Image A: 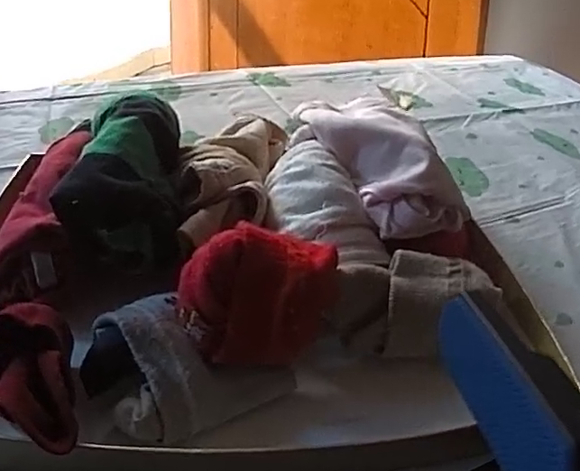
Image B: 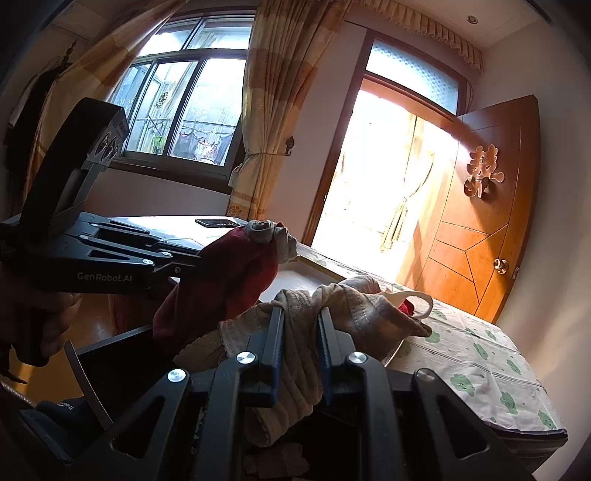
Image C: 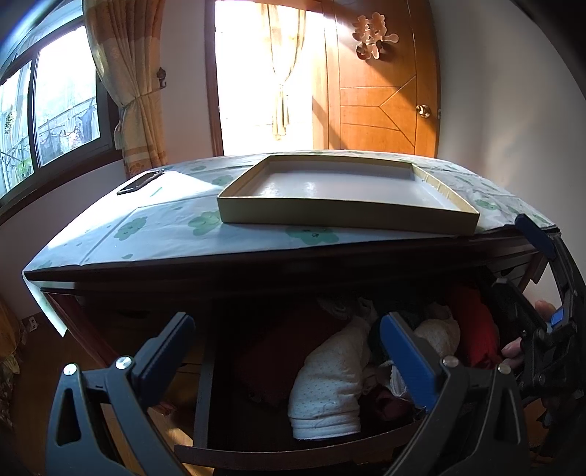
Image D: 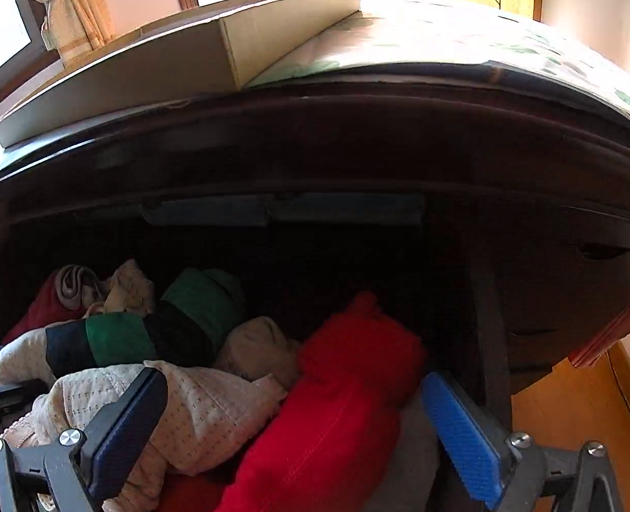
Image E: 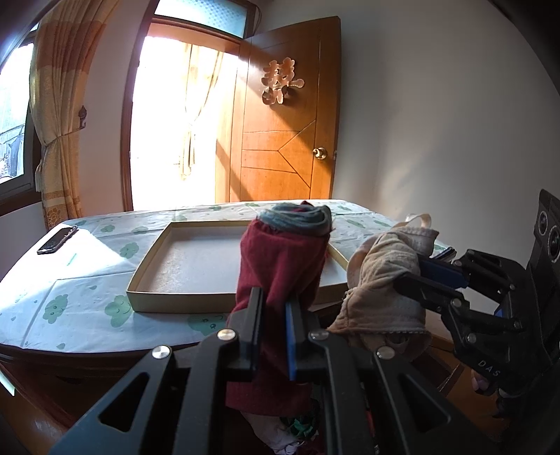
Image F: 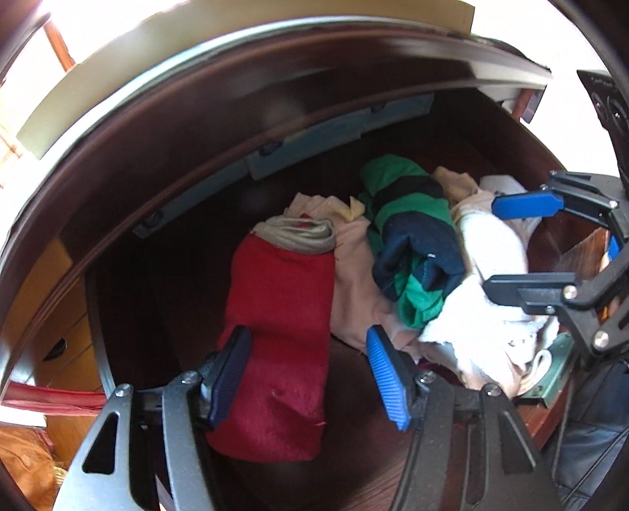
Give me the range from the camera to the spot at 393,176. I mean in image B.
Estimated at 2716 mm.
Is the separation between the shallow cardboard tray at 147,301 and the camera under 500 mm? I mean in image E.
Yes.
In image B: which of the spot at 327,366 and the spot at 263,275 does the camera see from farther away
The spot at 263,275 is farther.
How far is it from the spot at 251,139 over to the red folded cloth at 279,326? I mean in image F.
Approximately 83 mm.
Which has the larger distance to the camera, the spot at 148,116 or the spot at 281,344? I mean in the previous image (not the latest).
Farther: the spot at 148,116
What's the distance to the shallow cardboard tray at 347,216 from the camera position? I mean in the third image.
The depth is 213 mm.
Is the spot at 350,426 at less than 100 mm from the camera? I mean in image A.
No.
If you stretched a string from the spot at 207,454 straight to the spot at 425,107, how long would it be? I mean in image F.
I'd say 313 mm.
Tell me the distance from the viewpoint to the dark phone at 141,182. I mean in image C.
Estimated at 447 mm.
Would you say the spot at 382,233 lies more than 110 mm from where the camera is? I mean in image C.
Yes.
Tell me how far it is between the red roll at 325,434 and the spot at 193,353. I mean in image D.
Close to 82 mm.
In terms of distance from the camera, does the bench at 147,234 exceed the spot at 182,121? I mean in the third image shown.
No.
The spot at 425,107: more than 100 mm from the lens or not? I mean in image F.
Yes.
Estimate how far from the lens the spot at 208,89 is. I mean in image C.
Roughly 893 mm.
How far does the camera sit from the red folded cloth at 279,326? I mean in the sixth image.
The depth is 109 mm.
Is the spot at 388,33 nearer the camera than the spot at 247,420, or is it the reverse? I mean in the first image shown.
Going with the spot at 247,420.
